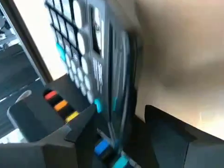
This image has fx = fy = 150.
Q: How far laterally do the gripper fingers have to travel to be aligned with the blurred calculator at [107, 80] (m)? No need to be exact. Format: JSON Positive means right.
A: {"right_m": -0.01}
